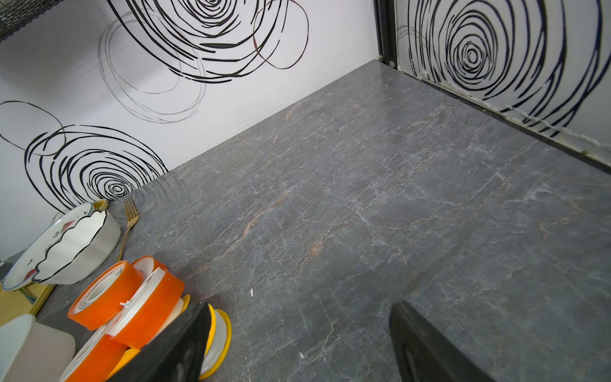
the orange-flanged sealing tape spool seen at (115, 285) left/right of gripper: left
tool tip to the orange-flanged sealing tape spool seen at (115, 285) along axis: 0.11 m
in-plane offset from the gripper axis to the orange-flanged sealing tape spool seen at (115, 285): left 0.21 m, then down 0.11 m
